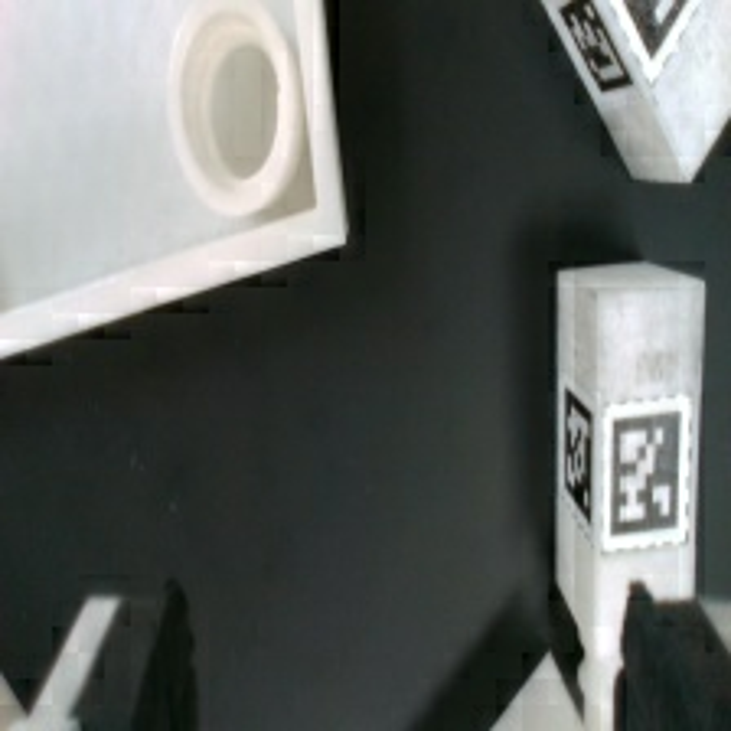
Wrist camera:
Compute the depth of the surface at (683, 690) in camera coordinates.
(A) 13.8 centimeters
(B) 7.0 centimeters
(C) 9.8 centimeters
B

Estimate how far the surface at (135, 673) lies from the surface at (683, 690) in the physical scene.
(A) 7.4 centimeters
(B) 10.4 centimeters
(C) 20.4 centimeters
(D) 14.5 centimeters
A

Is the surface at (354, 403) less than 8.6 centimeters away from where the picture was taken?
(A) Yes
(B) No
B

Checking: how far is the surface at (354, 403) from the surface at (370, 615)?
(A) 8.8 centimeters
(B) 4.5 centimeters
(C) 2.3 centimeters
B

